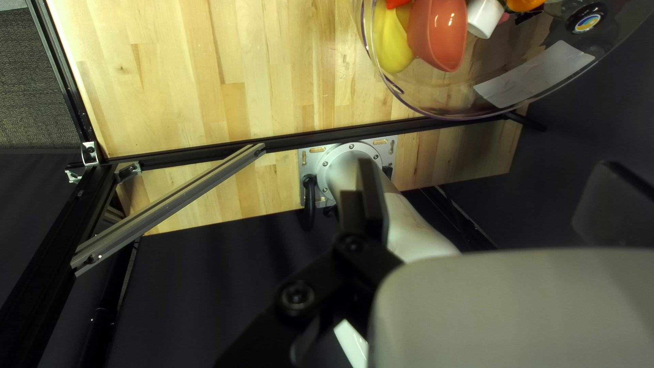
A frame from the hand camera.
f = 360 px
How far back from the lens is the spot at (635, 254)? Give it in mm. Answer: 78 mm.
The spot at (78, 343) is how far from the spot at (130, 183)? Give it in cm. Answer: 33.7 cm.
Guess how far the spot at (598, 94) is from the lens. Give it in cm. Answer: 59.6 cm.
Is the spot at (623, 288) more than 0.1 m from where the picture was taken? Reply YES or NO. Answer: NO.
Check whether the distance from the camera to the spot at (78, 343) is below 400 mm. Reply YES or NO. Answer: NO.
